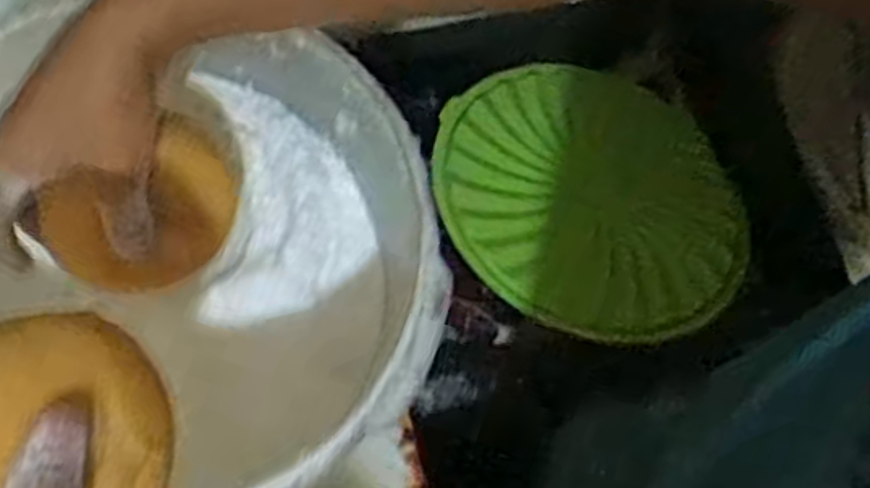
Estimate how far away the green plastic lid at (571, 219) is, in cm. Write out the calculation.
Opposite edges: (436, 205), (744, 205)
Actual size ≈ 23.7 cm
Size in pixels = 744 - 436 = 308 px
Focal length ≈ 1020 px
Depth = focal length · actual size / size in pixels = 1020 · 23.7 / 308 = 78.5 cm
